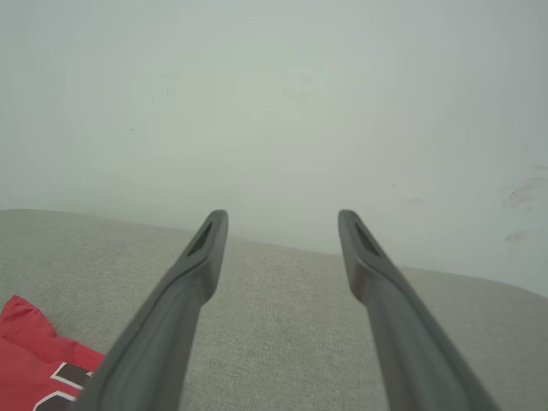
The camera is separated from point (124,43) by 59.4 centimetres.
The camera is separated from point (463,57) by 46.0 centimetres.
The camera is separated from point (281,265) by 42.7 centimetres.
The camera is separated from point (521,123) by 47.0 centimetres.
